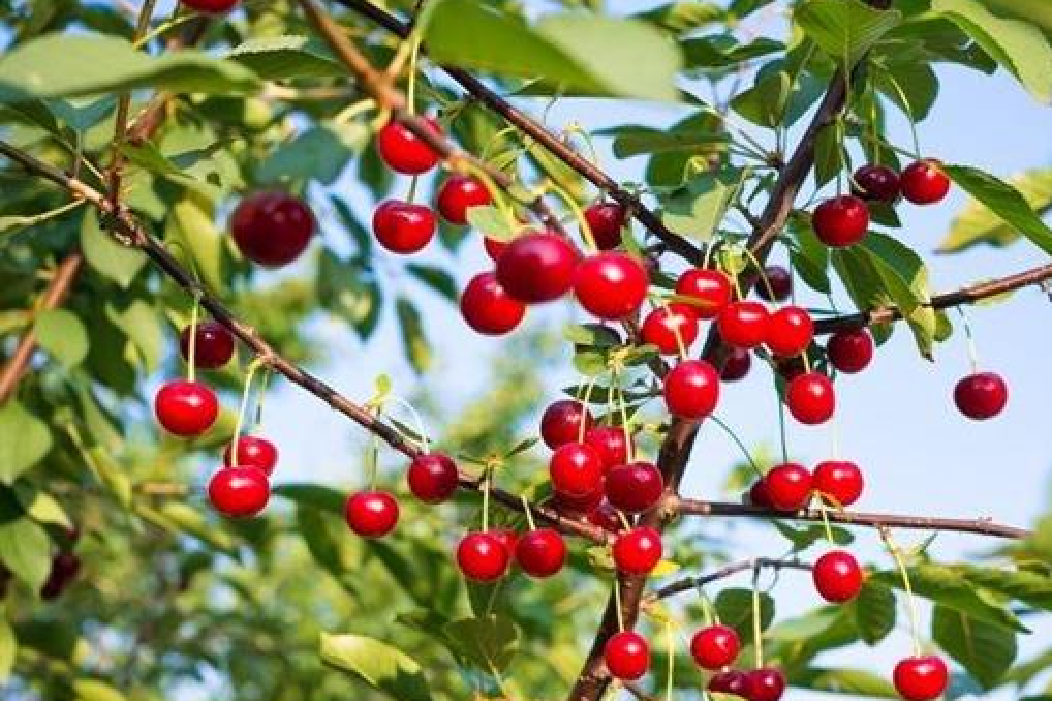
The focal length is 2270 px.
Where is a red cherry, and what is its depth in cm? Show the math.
Position in the image: (271, 228)
Edge pixels: (232, 226), (313, 228)
Size in pixels = sqrt((313 - 232)**2 + (228 - 226)**2) = 81 px
Actual size ~ 2.0 cm
Distance from the camera = focal length * actual size / size in pixels = 2270 * 2.0 / 81 = 56.0 cm
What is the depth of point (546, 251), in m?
0.54
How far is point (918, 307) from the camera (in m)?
0.73
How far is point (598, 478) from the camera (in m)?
0.68
